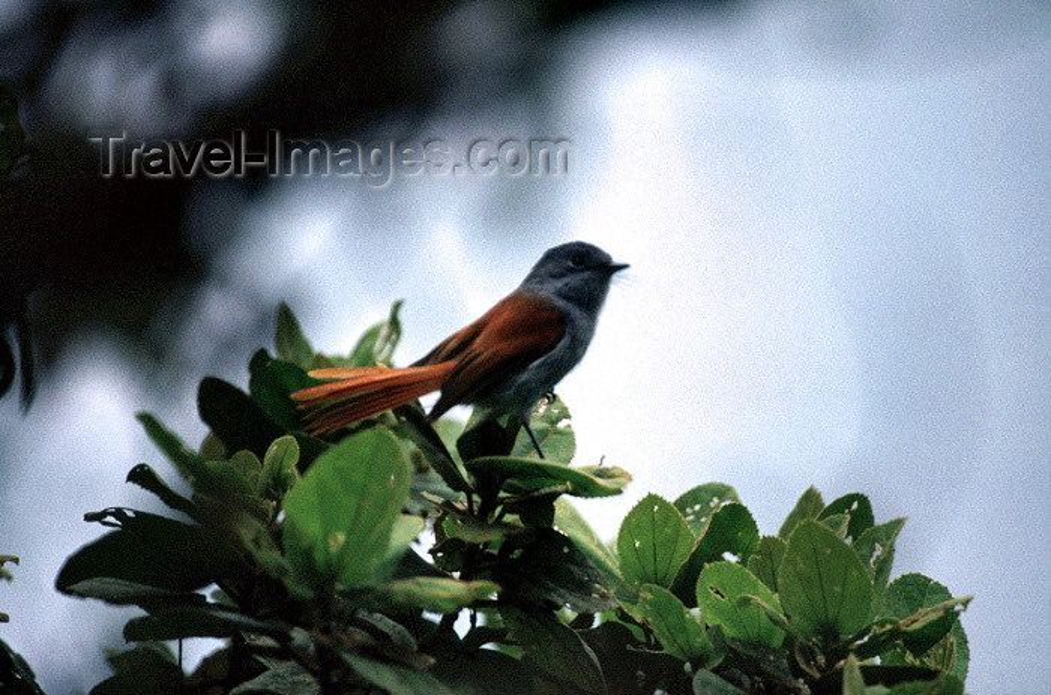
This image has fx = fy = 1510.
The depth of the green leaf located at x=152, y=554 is 57 centimetres.
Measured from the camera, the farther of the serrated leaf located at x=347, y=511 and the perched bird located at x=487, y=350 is the perched bird.
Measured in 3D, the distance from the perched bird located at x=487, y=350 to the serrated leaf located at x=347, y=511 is 17 centimetres.
